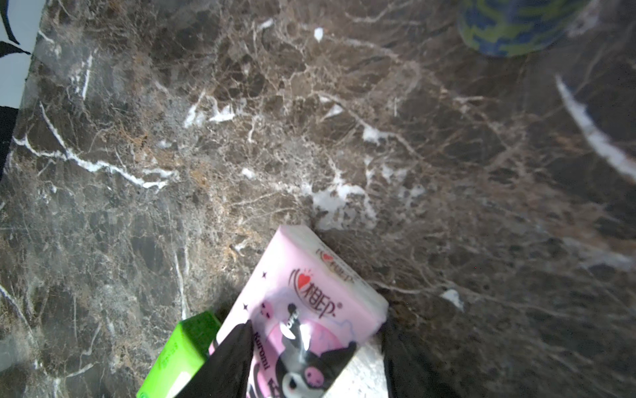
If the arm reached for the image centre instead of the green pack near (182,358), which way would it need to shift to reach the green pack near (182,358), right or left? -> left
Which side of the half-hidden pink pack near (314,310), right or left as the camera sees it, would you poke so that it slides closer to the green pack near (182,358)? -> right
